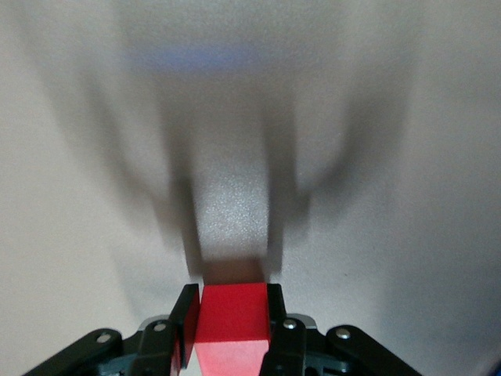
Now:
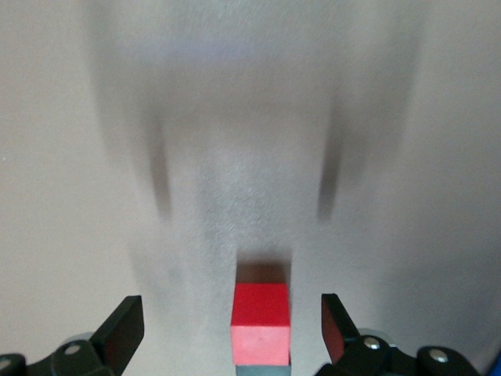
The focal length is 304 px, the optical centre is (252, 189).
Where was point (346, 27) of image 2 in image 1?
out of view
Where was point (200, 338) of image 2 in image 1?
hidden
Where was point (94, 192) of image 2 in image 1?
[21, 209]
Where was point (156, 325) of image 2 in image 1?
hidden
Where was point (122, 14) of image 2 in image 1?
out of view
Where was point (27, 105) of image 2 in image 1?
out of view
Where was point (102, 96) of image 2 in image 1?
out of view
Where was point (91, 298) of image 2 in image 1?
[46, 324]
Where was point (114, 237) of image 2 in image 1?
[57, 258]
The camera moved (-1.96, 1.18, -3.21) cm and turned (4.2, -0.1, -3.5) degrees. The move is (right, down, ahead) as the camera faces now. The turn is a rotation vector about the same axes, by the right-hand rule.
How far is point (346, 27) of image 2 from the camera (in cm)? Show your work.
Match in image 1: out of view, so can't triangulate
Depth by eye: about 13.8 cm
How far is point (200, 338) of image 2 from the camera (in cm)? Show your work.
Match in image 1: hidden, so can't triangulate
Depth by eye: about 22.9 cm
